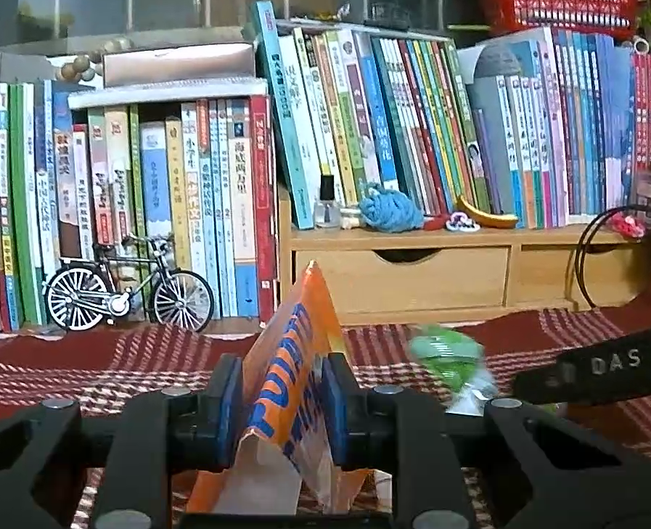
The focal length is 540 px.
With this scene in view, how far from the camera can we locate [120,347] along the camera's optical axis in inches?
17.90

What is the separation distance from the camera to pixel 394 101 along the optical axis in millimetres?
581

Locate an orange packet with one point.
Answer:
[289, 360]

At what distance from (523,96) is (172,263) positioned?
0.418 metres

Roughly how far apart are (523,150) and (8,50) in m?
0.764

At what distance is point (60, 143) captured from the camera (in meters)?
0.498

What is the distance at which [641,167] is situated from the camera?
600 millimetres

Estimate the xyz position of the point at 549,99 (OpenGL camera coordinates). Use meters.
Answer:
(0.252, 0.180, -0.551)

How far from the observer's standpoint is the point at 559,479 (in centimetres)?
6.8

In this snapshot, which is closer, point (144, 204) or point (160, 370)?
point (160, 370)

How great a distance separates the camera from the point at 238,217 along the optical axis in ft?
1.787

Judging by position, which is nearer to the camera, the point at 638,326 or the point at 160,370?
the point at 160,370

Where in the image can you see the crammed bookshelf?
(362, 119)

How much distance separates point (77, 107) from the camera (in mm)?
489

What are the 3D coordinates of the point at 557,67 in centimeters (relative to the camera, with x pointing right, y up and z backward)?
(27.1, 22.2, -55.5)

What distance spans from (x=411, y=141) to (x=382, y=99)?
0.193 feet

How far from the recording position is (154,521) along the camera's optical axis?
0.061m

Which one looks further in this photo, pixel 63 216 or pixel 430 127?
pixel 430 127

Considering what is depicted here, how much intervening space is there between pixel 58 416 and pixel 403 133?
553 mm
